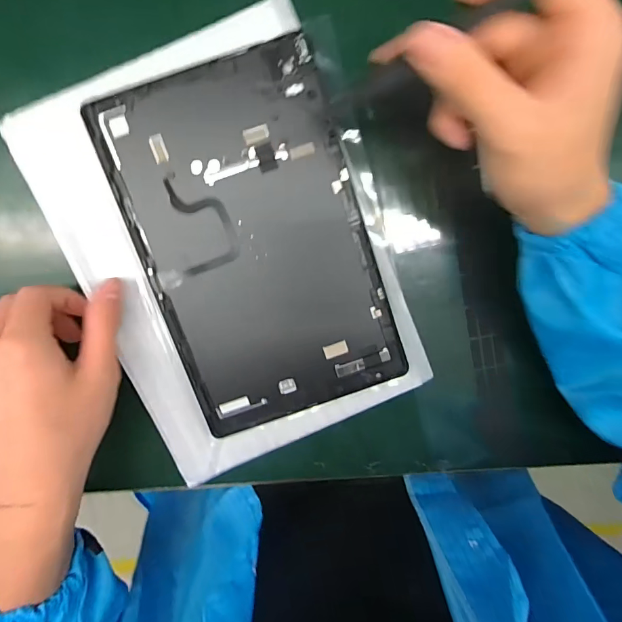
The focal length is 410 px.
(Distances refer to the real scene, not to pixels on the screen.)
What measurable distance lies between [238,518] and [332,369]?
0.452 feet

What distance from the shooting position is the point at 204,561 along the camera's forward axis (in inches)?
11.97

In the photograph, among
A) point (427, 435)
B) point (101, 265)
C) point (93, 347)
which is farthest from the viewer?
point (427, 435)

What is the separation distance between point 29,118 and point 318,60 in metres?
0.189

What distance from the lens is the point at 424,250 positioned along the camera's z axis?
300 mm

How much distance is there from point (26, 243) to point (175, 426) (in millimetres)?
164

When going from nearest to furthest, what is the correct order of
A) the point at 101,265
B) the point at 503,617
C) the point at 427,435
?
1. the point at 503,617
2. the point at 101,265
3. the point at 427,435

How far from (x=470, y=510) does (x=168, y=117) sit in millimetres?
328

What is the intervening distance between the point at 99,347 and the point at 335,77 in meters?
0.229

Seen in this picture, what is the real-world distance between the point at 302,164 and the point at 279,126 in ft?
0.095

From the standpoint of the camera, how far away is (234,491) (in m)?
0.338

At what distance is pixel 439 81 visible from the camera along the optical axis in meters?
0.184

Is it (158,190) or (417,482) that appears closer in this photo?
(158,190)

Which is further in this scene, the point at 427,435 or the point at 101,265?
the point at 427,435

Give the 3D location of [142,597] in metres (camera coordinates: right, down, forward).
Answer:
(-0.122, 0.208, 0.300)

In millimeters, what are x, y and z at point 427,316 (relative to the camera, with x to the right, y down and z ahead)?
(87, 4, 308)

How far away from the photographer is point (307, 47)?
10.54 inches

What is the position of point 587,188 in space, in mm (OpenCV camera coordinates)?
(138, -61, 205)

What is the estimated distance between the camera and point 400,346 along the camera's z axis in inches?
11.92

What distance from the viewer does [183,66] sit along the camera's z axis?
0.266m

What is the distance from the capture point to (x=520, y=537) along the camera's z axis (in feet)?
0.867

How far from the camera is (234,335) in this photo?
0.300 meters
